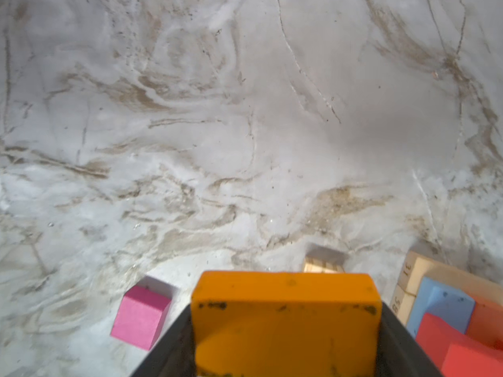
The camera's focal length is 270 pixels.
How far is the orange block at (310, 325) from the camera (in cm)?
8.1
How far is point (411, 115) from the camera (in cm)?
20.0
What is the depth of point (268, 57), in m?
0.199
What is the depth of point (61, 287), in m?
0.202
